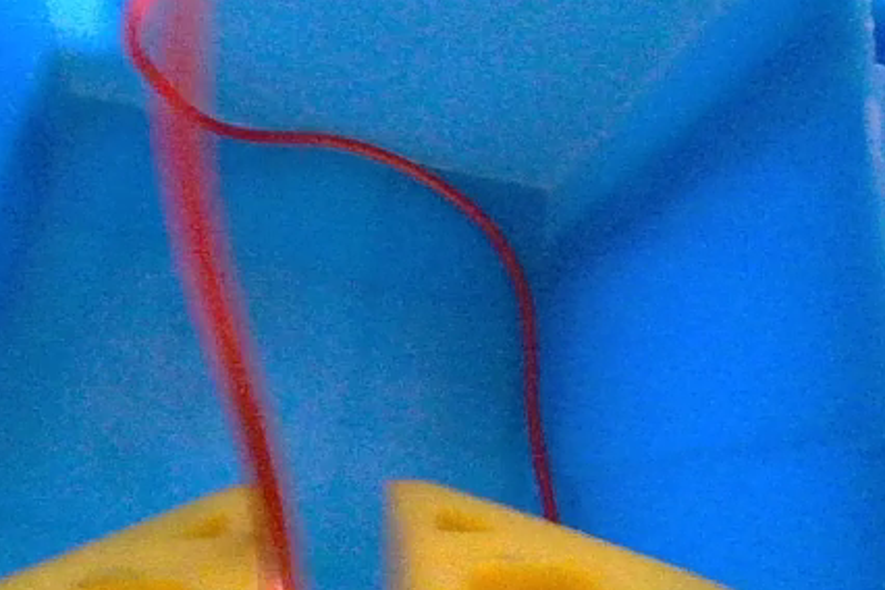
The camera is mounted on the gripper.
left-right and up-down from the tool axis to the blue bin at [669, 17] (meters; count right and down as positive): (0.058, -0.044)
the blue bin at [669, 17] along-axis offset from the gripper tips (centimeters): 6.8
